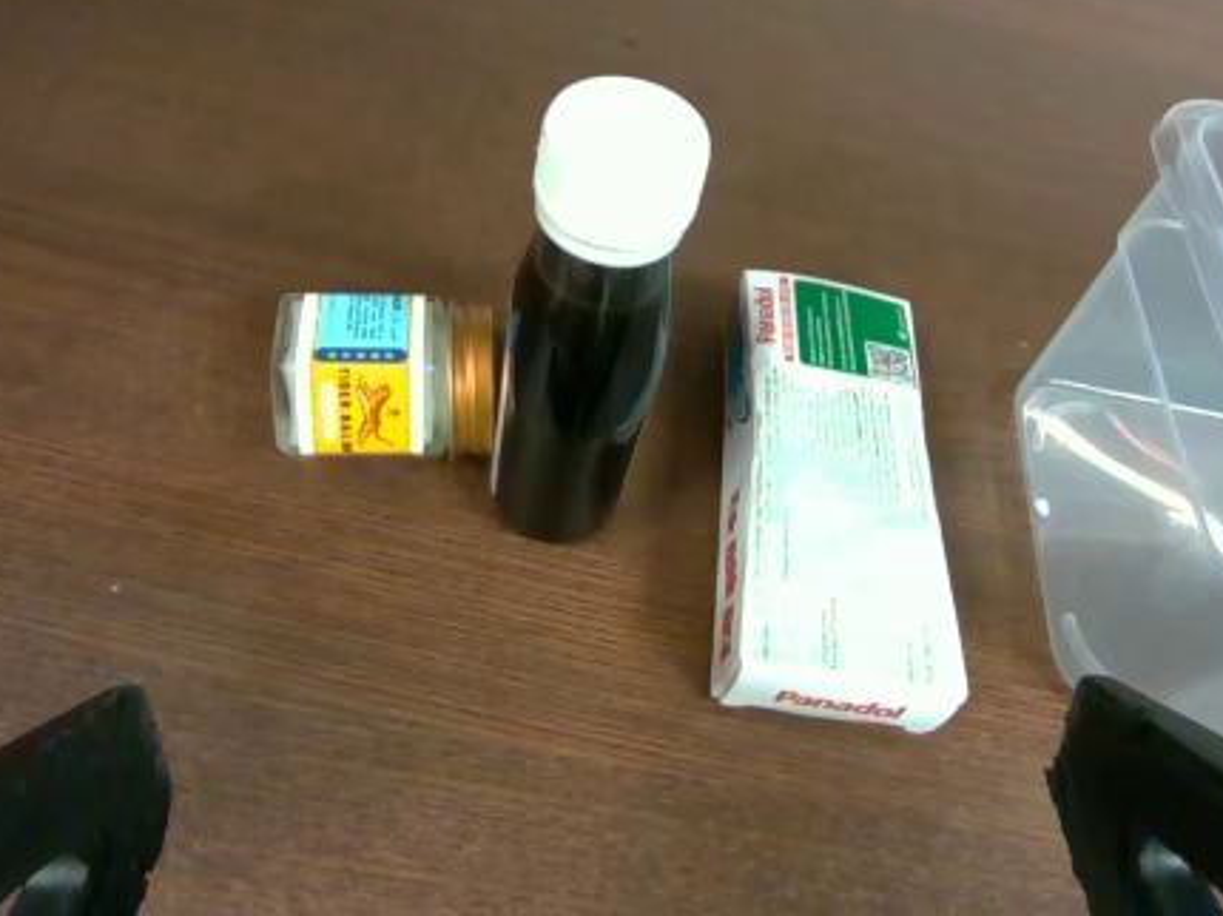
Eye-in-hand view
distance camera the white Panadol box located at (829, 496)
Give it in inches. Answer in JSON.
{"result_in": 8.8}
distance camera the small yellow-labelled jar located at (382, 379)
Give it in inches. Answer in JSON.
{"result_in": 8.3}
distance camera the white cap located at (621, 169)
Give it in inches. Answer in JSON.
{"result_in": 6.2}
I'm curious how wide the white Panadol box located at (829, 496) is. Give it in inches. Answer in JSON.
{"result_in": 2.1}
